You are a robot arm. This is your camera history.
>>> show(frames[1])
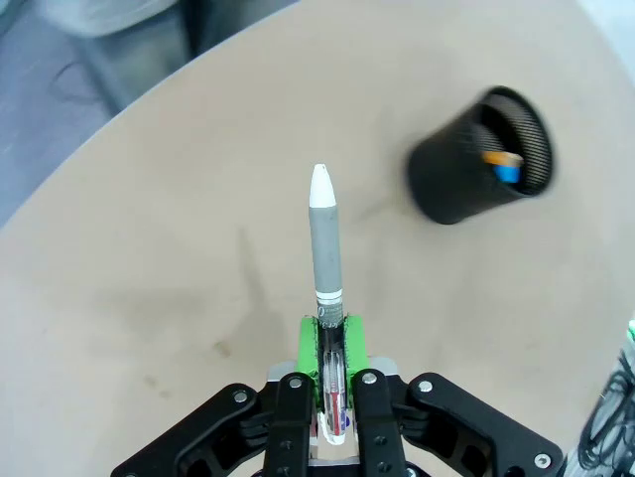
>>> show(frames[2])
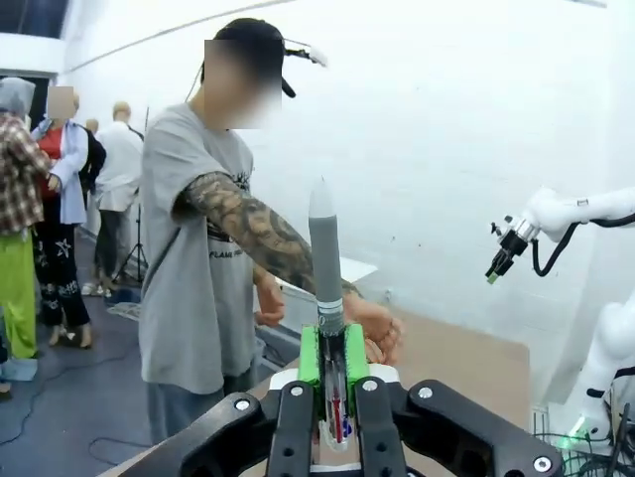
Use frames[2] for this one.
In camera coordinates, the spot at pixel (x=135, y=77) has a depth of 321.1cm.
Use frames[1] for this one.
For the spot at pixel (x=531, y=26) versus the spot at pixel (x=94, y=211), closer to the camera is the spot at pixel (x=94, y=211).
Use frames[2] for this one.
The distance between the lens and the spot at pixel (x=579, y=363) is 165.3cm.
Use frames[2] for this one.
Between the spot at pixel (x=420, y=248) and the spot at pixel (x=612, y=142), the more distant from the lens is the spot at pixel (x=420, y=248).
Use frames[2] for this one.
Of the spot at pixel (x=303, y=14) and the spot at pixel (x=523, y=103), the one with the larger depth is the spot at pixel (x=303, y=14).
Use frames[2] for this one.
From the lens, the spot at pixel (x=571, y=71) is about 145.2cm away.
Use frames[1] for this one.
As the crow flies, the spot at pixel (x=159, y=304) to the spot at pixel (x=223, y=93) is 16.6cm.
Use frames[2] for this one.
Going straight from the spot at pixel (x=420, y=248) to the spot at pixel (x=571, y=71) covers 141.2cm.
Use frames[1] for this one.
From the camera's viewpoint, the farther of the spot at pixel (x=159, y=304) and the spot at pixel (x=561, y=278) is the spot at pixel (x=561, y=278).
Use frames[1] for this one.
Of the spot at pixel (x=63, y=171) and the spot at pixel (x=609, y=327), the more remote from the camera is the spot at pixel (x=609, y=327).
